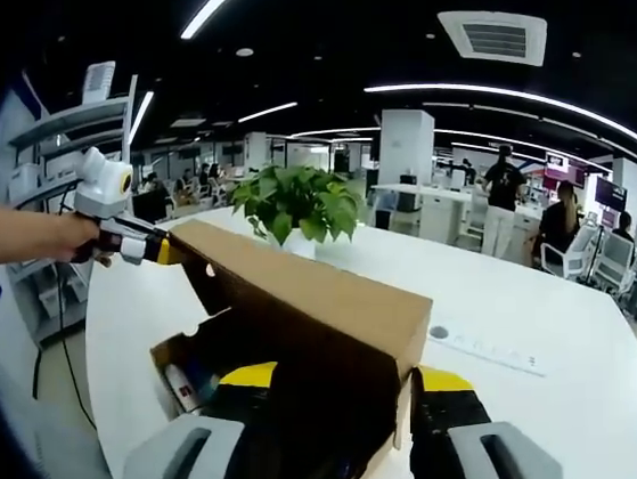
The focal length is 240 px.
Question: What distance is the surface at <343, 130> from the camera at, in centimetres? Tell me briefly.
Answer: Somewhere near 562 centimeters.

Question: What is the distance between the camera and the surface at <542, 325>, in centimetres? Answer in a sentence.
Answer: Its depth is about 36 centimeters.

Question: Work out whether the surface at <456, 338> or the surface at <318, 151> is the more distant one. Answer in a sentence.
Answer: That would be the surface at <318, 151>.

Question: The surface at <431, 322> is it farther from camera than the surface at <235, 144>?
Answer: No.

Question: How far is it from the surface at <456, 338> over to the surface at <318, 151>, in centimetres? Tell me briefly.
Answer: approx 596 centimeters

